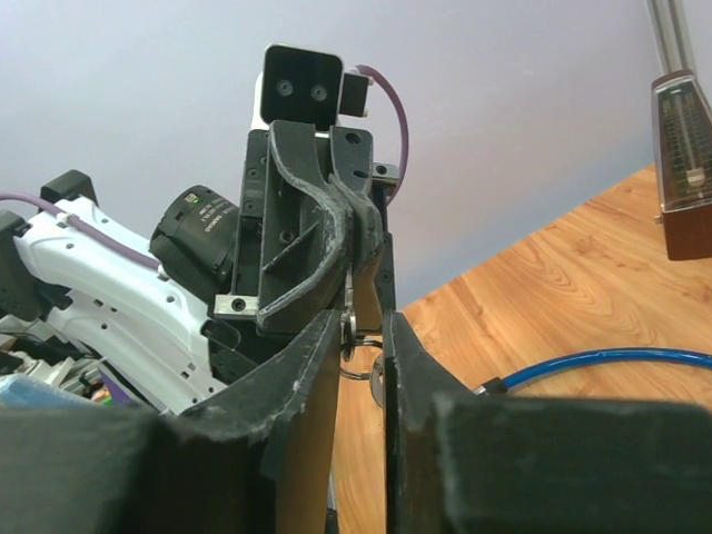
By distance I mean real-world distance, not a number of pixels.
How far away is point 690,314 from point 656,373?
0.281ft

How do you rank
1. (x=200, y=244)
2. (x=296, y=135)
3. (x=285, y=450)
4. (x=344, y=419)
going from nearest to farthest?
(x=285, y=450)
(x=296, y=135)
(x=200, y=244)
(x=344, y=419)

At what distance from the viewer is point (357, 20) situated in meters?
0.653

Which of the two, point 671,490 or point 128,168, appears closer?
point 671,490

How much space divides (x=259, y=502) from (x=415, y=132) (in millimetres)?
710

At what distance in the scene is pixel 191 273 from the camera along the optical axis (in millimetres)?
300

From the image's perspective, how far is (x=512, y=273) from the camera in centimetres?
69.9

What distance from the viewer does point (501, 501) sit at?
2.9 cm

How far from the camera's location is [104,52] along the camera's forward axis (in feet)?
2.071

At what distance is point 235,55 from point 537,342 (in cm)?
54.5

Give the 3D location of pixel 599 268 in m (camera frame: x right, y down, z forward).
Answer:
(0.318, 0.002, 0.609)

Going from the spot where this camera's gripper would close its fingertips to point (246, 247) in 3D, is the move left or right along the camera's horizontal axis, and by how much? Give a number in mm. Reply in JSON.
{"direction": "left", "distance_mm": 51}

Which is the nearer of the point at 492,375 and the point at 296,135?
the point at 296,135

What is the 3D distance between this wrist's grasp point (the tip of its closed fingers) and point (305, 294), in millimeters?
23

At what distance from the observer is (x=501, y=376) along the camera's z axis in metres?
0.552

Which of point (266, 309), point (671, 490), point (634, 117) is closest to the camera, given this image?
point (671, 490)

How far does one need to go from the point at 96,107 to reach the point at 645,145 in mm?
845

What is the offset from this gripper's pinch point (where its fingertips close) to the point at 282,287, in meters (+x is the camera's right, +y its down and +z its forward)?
(-0.031, -0.009, 0.051)

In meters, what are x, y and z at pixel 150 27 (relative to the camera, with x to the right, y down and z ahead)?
(-0.267, -0.312, 0.626)

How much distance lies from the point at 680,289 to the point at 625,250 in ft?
0.349

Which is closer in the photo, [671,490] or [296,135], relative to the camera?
[671,490]

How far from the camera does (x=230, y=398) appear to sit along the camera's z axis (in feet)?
0.269

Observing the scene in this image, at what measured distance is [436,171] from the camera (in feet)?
2.457

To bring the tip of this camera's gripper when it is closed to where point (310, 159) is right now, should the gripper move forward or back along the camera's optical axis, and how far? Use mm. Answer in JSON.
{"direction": "forward", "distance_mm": 64}

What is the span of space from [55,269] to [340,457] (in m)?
0.376

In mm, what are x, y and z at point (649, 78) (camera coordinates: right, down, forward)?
(465, -299, 730)

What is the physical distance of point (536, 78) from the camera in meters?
0.711
